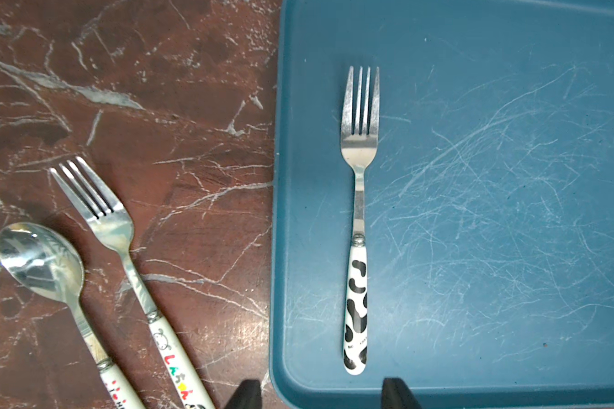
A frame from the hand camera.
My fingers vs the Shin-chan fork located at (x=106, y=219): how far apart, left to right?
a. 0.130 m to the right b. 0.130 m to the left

b.

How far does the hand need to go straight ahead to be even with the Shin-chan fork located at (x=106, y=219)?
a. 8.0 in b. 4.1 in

b.

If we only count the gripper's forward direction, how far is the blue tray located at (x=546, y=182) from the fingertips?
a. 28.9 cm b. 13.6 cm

b.

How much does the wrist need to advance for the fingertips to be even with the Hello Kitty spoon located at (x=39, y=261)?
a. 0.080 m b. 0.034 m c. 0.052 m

a.

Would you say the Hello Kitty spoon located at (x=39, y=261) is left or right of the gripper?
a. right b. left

b.

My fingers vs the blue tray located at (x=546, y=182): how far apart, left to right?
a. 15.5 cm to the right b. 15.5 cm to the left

a.

